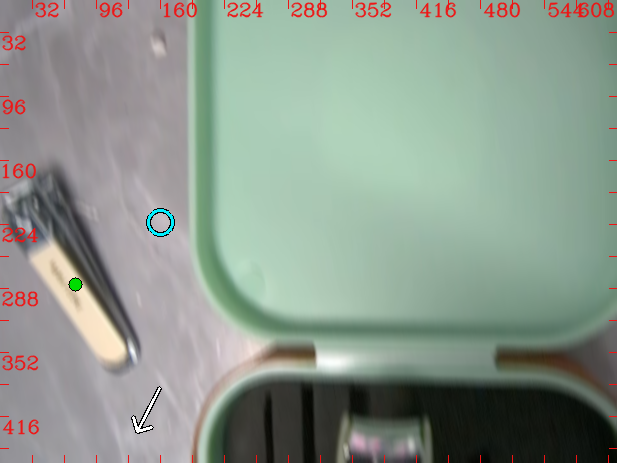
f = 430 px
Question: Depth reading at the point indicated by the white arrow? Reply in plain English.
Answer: Relative to the camera, the point indicated by the white arrow sits at a depth of 13.5 cm.

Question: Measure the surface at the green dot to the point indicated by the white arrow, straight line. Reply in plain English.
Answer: The real-world distance between the surface at the green dot and the point indicated by the white arrow is approximately 4.6 cm.

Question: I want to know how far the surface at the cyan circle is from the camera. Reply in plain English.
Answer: Along the camera's viewing axis, the surface at the cyan circle is 13.1 cm out.

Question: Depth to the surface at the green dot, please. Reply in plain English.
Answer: From where the picture was taken, the surface at the green dot is about 13.3 cm away.

